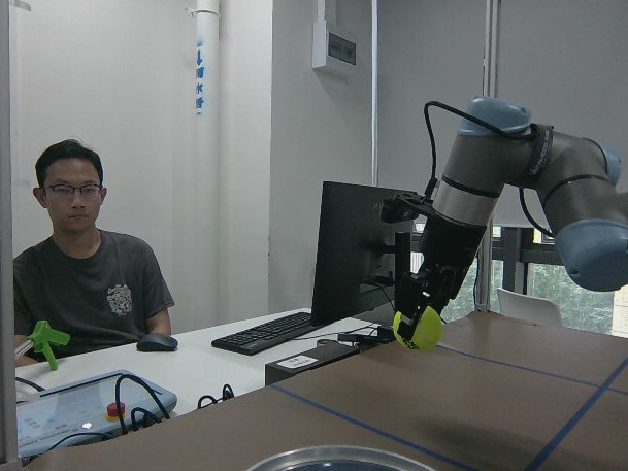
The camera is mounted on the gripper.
[request] Need the closer of the point at <141, 172> and the point at <264, 321> to the camera.
[reply] the point at <264, 321>
[request] Need the closer of the point at <143, 86> and the point at <123, 455> to the camera.
[reply] the point at <123, 455>
[request] Need the closer of the point at <42, 131> and the point at <177, 29> to the camera.
[reply] the point at <42, 131>
[request] Estimate, in the real 3D scene, the distance from the point at <177, 29> to the point at <478, 178>. Say it as you would aloud.
[reply] two hundred forty-three centimetres
[request] Estimate the distance that separates the point at <141, 172> and the point at <42, 131>. Say it as you would aloud.
[reply] forty-eight centimetres
[request] I want to know how far the point at <264, 321> is from the point at <143, 86>. Say it as you would aloud.
[reply] one hundred fifty-two centimetres
[request] what depth is the point at <478, 178> at
Say it as you would aloud.
[reply] fifty-seven centimetres
